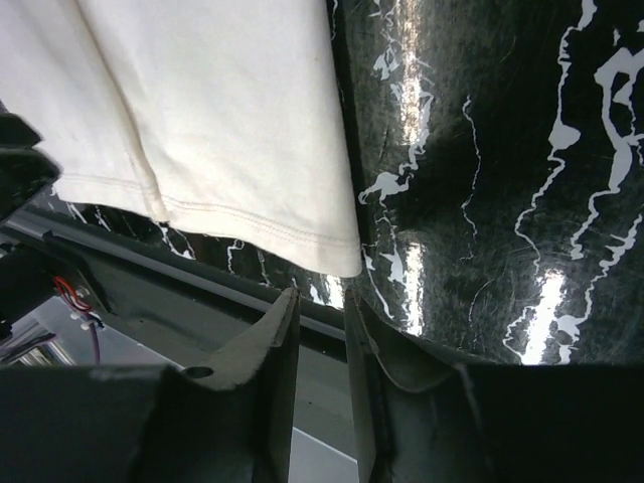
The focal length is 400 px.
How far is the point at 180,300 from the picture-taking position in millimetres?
304

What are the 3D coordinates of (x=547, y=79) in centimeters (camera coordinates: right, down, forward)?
(5.6, -4.2, 9.9)

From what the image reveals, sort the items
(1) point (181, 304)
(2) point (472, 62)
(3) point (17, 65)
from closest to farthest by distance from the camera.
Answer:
(2) point (472, 62) → (3) point (17, 65) → (1) point (181, 304)

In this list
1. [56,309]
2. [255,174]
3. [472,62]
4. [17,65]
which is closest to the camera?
[472,62]

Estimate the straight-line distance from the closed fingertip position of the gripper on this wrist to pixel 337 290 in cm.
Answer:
4.7

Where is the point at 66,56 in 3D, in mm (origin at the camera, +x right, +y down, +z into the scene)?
(-129, -94, 194)

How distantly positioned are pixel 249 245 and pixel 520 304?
0.134 m

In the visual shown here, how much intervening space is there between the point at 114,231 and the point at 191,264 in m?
0.081

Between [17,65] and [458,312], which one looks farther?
[17,65]

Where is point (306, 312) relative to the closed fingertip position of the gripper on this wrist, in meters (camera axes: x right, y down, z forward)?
(-0.010, 0.019, 0.081)

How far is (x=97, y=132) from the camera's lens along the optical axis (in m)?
0.217

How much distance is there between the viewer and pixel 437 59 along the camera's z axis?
0.110m

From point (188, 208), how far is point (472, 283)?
0.141 m

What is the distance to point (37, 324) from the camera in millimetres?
725

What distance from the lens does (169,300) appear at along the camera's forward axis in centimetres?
31.7

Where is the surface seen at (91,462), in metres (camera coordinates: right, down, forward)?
(-0.018, 0.017, 0.030)

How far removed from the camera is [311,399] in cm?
28.3

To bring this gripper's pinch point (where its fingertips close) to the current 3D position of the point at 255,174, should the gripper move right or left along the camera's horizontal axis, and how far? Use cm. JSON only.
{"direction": "left", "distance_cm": 2.9}

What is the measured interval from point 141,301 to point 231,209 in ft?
0.702

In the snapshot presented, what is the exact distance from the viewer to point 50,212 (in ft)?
1.164

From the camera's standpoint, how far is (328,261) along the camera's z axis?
0.168 meters

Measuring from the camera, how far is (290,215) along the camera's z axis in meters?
0.169

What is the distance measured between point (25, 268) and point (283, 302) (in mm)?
400

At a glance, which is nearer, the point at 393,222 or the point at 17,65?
the point at 393,222

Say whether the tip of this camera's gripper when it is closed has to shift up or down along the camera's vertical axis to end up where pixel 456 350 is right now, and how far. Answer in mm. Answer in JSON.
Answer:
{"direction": "down", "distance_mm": 27}

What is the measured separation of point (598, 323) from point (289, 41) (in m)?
0.137

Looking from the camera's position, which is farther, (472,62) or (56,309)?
(56,309)
